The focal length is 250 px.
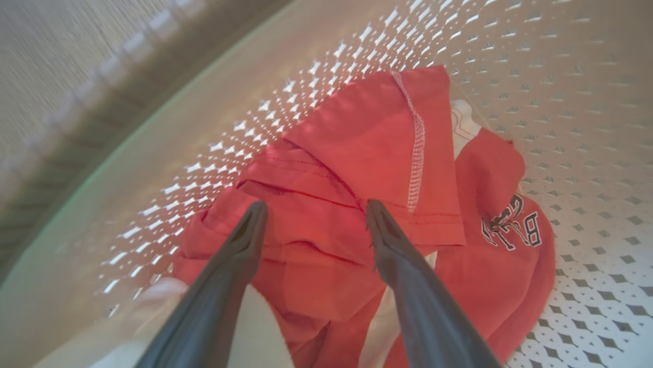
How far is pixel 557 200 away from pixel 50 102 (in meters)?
0.390

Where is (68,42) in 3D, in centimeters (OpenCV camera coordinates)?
(-20.2, -10.5, 18.6)

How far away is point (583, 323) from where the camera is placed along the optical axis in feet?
0.488

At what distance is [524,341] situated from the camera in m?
0.164

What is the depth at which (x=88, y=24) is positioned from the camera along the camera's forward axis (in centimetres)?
18.6

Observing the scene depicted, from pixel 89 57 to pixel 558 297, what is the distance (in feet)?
1.296

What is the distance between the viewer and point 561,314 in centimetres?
16.1

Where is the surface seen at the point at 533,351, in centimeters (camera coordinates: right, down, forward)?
(14.0, 11.7, 15.7)

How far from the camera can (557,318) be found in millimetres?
161

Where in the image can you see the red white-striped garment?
(357, 153)

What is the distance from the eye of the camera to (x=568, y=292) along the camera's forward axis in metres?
0.164

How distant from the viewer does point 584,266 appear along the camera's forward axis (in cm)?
16.0

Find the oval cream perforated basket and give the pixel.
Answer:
(561, 76)

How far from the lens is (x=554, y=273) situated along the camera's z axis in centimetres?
17.3
